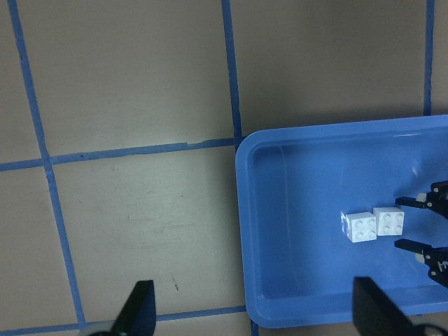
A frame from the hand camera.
The depth of the tray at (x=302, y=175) is 0.42 m.
To aim the arm at the tray, jog it 0.08 m to the right and 0.02 m up.
